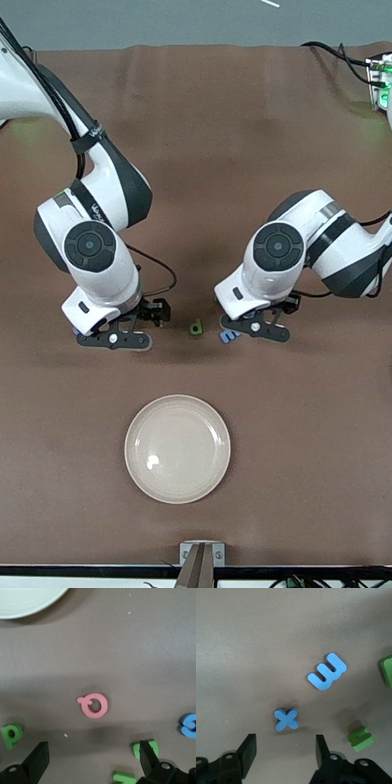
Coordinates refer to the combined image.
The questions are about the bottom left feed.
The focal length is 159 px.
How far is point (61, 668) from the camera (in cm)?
20.2
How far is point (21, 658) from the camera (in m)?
0.202
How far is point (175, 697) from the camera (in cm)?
20.1
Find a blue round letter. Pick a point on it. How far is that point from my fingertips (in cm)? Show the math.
Where the fingertips would meet: at (94, 744), depth: about 16.4 cm
Blue round letter: at (193, 725), depth: about 19.9 cm
Ahead = object depth - fingertip depth = 19.9 - 16.4 = 3.5 cm
Right of the fingertips: about 12.4 cm
Down from the fingertips: about -1.1 cm
Total distance = sqrt(ahead^2 + right^2 + down^2) = sqrt(3.5^2 + 12.4^2 + (-1.1)^2) = 12.9 cm
